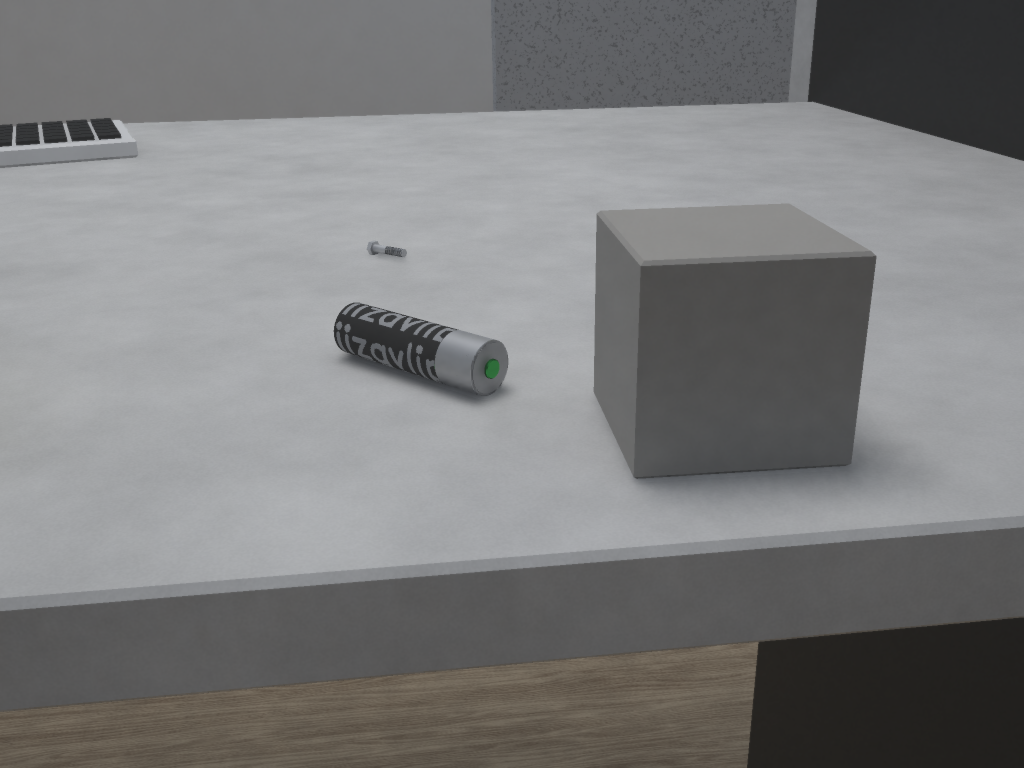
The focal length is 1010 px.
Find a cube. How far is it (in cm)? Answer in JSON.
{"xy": [729, 338], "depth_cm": 25.4}
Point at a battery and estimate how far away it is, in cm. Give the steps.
Location: (422, 348)
Edges: (412, 373), (428, 322)
Size in the image = √((428 − 412)² + (373 − 322)²) = 53 px
Physical size ≈ 1.7 cm
Distance from the camera = focal length × physical size / size in the image = 1010 × 1.7 / 53 = 32.4 cm
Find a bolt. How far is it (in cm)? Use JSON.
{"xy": [387, 250], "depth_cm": 48.1}
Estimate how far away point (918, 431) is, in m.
0.292
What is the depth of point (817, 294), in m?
0.252
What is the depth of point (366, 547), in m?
0.237
